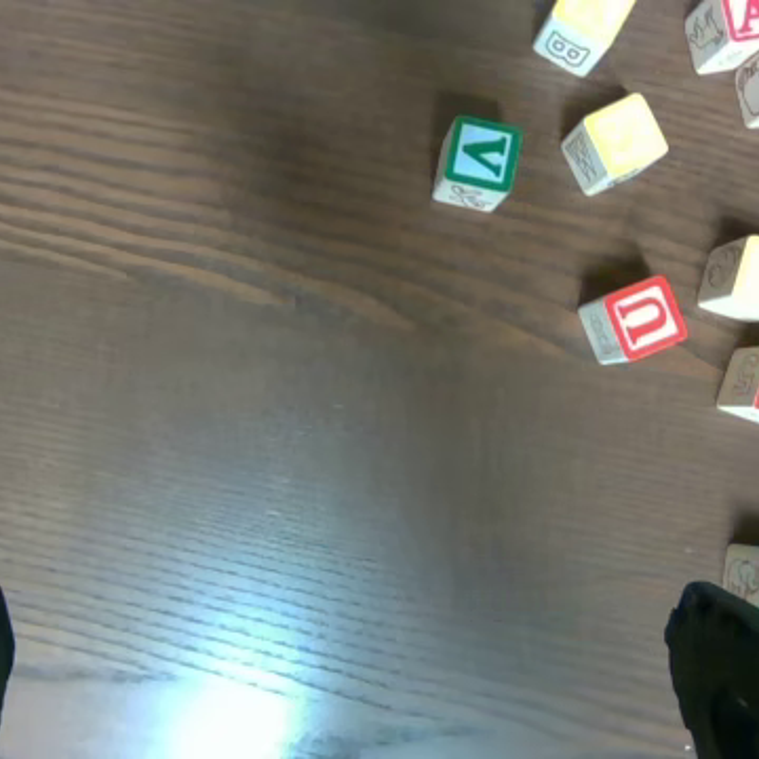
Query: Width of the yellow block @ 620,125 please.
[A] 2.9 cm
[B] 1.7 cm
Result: A
